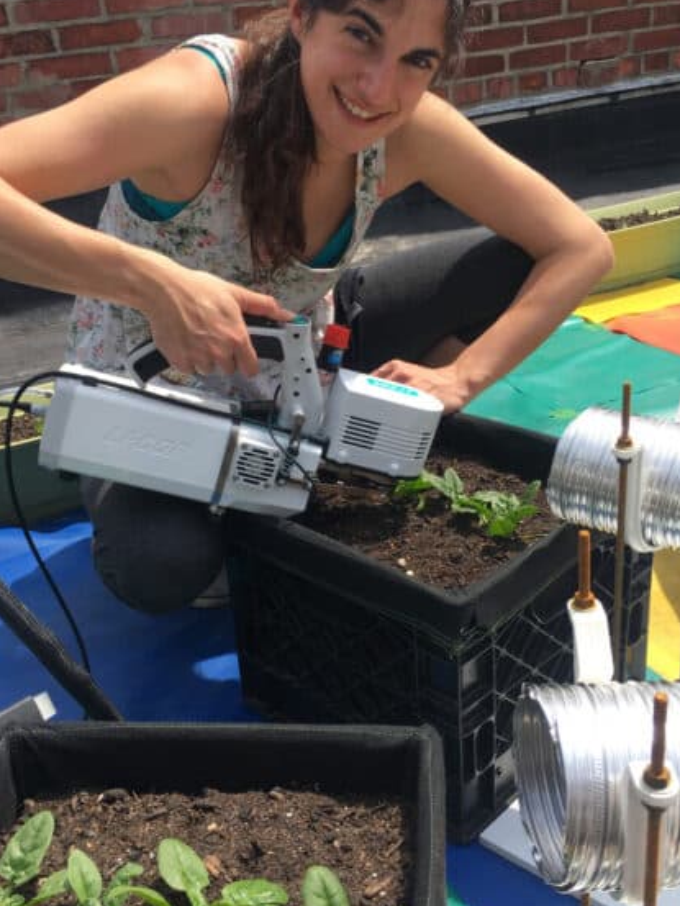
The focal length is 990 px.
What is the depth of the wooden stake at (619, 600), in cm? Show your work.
Opposite edges: (626, 383), (618, 681)
True span ~ 27.3 cm
Span in the image = sqrt((626 - 618)**2 + (681 - 383)**2) = 298 px
Distance = focal length * true span / span in the image = 990 * 27.3 / 298 = 90.7 cm
